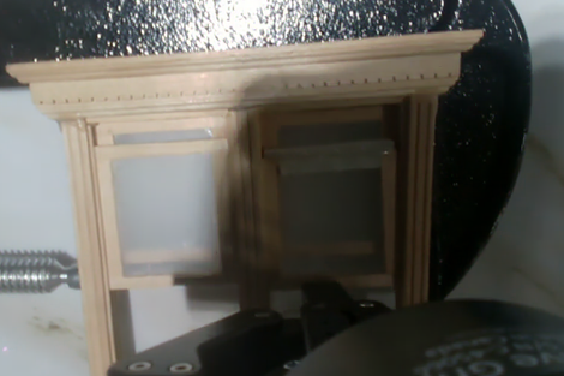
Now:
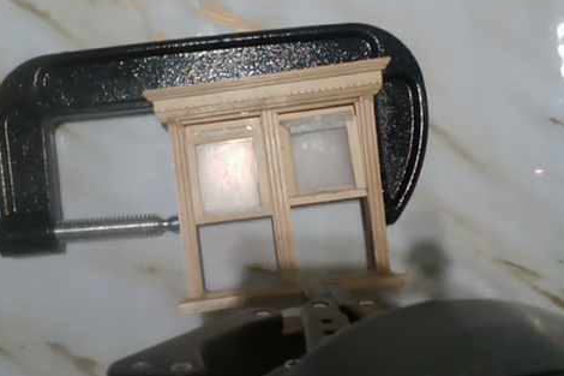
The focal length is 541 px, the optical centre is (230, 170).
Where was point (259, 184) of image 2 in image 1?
[220, 228]
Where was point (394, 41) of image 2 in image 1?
out of view
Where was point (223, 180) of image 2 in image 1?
[159, 219]
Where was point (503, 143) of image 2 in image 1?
out of view
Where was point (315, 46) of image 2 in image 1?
out of view
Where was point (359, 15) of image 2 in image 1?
out of view
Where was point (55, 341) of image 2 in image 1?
out of view
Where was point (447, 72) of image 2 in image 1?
out of view
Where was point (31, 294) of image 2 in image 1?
out of view
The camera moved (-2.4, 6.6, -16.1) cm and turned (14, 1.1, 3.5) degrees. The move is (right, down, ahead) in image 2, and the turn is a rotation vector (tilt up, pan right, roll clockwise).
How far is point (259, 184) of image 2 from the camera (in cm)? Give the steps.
In image 1: (220, 228)
Lens distortion: small
Without the rotation = (220, 228) rotated by (-14, -1.1, -3.5) degrees = (217, 369)
Shift in y = 369 - 184 = 185 px
Pixels from centre = 369 - 170 = 199 px
Depth = (focal length × move down - pixels from centre × move ahead) / shift = (541 × 6.6 - 199 × (-16.1)) / 185 = (3570.6 - (-3203.9)) / 185 = 6774.5 / 185 = 36.6 cm
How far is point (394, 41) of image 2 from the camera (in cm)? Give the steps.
In image 1: out of view, so can't triangulate
Estimated depth ≈ 36.6 cm
